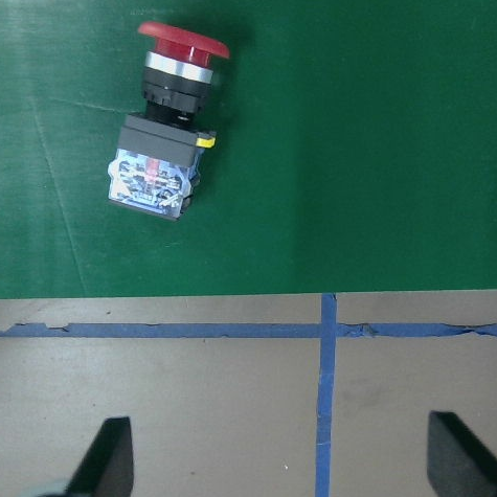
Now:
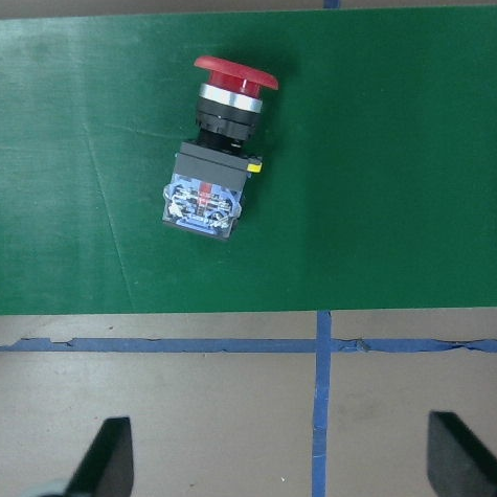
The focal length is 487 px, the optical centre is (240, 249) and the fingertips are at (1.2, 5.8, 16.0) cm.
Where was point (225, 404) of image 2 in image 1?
[227, 391]
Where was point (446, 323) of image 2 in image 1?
[455, 307]
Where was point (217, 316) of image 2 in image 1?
[217, 300]
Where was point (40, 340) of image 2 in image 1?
[35, 325]
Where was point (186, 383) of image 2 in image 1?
[187, 369]
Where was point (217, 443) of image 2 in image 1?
[218, 430]
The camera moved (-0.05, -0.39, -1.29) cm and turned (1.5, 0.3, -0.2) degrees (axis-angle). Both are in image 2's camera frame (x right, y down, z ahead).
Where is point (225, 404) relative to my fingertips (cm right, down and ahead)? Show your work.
In image 1: (227, 391)
Lens distortion: small
With the camera's turn undone = (227, 391) rotated by (-1.5, -0.3, 0.2) degrees = (224, 405)
Shift in x = 224 - 225 = -1 px, too small to triangulate
Estimated depth ≈ 34.8 cm
Right of the camera = (x - centre x) * depth / focal length = (225 - 240) * 34.8 / 487 = -1.1 cm
Down from the camera = (y - centre y) * depth / focal length = (404 - 249) * 34.8 / 487 = 11.1 cm
From the fingertips = (right, down, depth) - fingertips = (-1.1, 11.1, 34.8) - (1.2, 5.8, 16.0) = (-2.3, 5.3, 18.8) cm
If I closed now, would that point be between the fingertips? no
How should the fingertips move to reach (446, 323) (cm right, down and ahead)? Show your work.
In image 1: (455, 307)
Lens distortion: small
With the camera's turn undone = (455, 307) rotated by (-1.5, -0.3, 0.2) degrees = (452, 321)
Shift in x = 452 - 446 = 6 px, too small to triangulate
Estimated depth ≈ 33.4 cm
Right of the camera = (x - centre x) * depth / focal length = (446 - 240) * 33.4 / 487 = 14.1 cm
Down from the camera = (y - centre y) * depth / focal length = (323 - 249) * 33.4 / 487 = 5.1 cm
From the fingertips = (right, down, depth) - fingertips = (14.1, 5.1, 33.4) - (1.2, 5.8, 16.0) = (12.9, -0.7, 17.4) cm
If I closed now, would that point be between the fingertips? no
